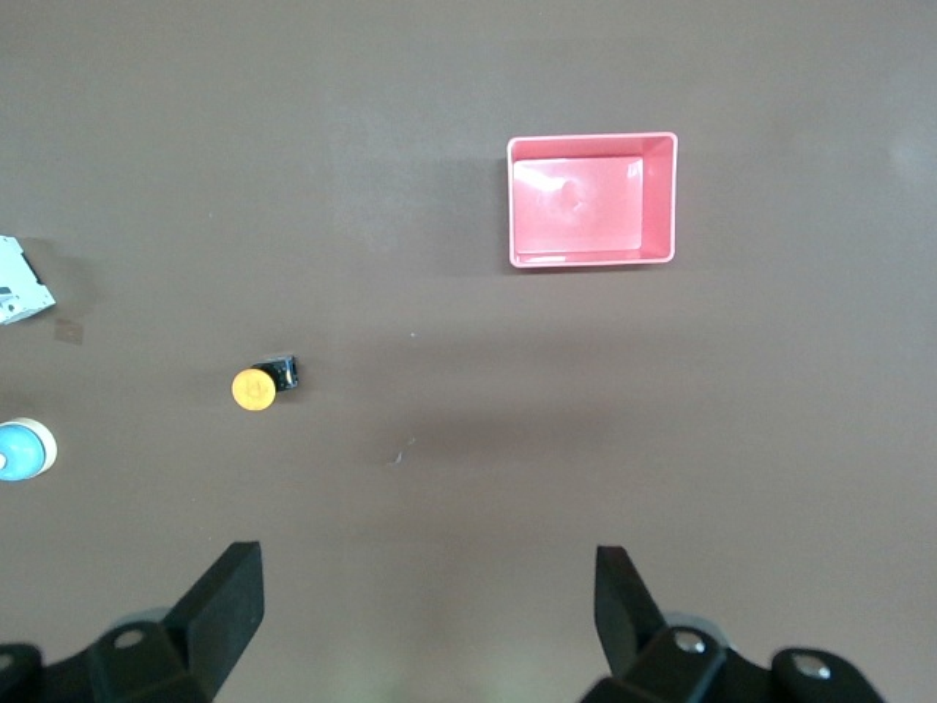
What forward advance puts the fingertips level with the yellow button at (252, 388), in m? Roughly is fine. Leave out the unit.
0.34

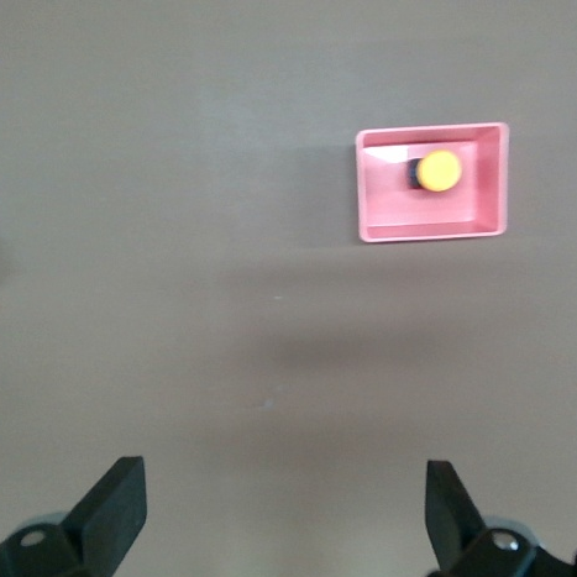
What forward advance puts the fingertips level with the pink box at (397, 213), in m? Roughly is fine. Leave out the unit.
0.39

